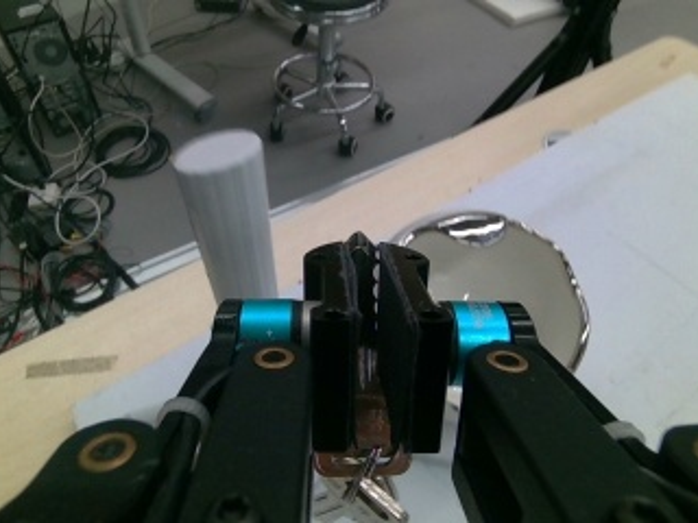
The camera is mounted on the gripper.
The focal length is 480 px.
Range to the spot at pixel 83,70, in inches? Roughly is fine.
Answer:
Around 52 inches.
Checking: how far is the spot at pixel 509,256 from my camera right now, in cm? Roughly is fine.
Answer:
32 centimeters, roughly.
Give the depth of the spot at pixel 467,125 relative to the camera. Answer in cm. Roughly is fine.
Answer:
160 centimeters or so.
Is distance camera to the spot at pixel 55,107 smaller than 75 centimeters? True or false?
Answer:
false
